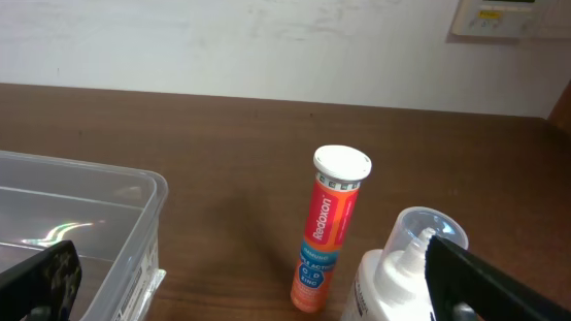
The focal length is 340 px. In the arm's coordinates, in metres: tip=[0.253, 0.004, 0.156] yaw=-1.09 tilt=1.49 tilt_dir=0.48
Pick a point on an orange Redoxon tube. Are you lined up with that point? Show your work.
Orange Redoxon tube: at (329, 226)
Spot straight below the gripper: below the image
Error right in the image ≈ 0.058 m
Error up in the image ≈ 0.092 m
Image right, in the arm's axes = (cos(yaw), sin(yaw)) = (cos(-1.09), sin(-1.09)) = (0.462, -0.887)
Image up, in the arm's axes = (-sin(yaw), cos(yaw)) = (0.887, 0.462)
Move = error right × image right + error up × image up = 0.058 × (0.462, -0.887) + 0.092 × (0.887, 0.462) = (0.108, -0.009) m
Goal = tip + move = (0.253, 0.004) + (0.108, -0.009) = (0.361, -0.005) m
Length of the move = √(0.108² + (-0.009)²) = 0.108 m
Lined up (within 0.02 m)? 0.108 ≥ 0.02, so no
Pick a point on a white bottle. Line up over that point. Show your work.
White bottle: at (398, 273)
Spot straight below the gripper: below the image
Error right in the image ≈ 0.078 m
Error up in the image ≈ 0.044 m
Image right, in the arm's axes = (cos(yaw), sin(yaw)) = (cos(-1.09), sin(-1.09)) = (0.462, -0.887)
Image up, in the arm's axes = (-sin(yaw), cos(yaw)) = (0.887, 0.462)
Move = error right × image right + error up × image up = 0.078 × (0.462, -0.887) + 0.044 × (0.887, 0.462) = (0.075, -0.049) m
Goal = tip + move = (0.253, 0.004) + (0.075, -0.049) = (0.328, -0.045) m
Length of the move = √(0.075² + (-0.049)²) = 0.090 m
Already lined up (within 0.02 m)? 0.090 ≥ 0.02, so no
